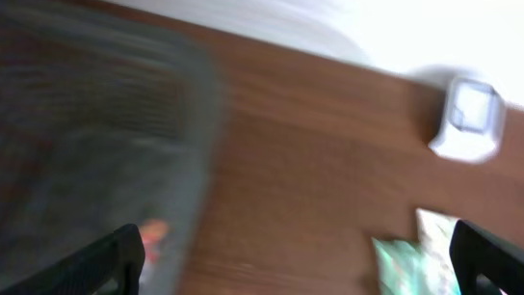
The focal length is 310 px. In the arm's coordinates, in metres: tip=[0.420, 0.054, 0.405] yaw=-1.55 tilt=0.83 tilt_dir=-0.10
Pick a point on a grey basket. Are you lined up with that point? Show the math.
Grey basket: at (107, 94)
Where the gripper would land, going straight down: (262, 246)
Error right in the picture ≈ -0.201 m
Error up in the picture ≈ 0.172 m
Picture right, in the arm's axes = (cos(yaw), sin(yaw)) = (cos(-1.55), sin(-1.55)) = (0.021, -1.000)
Picture up, in the arm's axes = (-sin(yaw), cos(yaw)) = (1.000, 0.021)
Move = error right × picture right + error up × picture up = -0.201 × (0.021, -1.000) + 0.172 × (1.000, 0.021) = (0.168, 0.205) m
New position = tip + move = (0.420, 0.054) + (0.168, 0.205) = (0.588, 0.259) m
Length of the move = √(0.168² + 0.205²) = 0.265 m
Lined up (within 0.02 m)? 0.265 ≥ 0.02, so no
